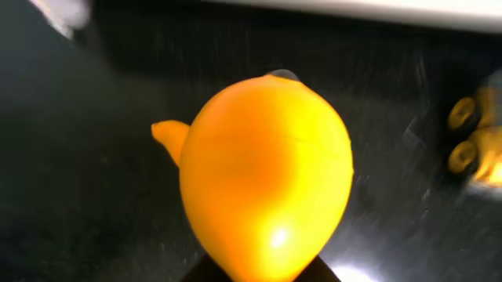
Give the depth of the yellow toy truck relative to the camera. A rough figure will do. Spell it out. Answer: Twenty-two centimetres.
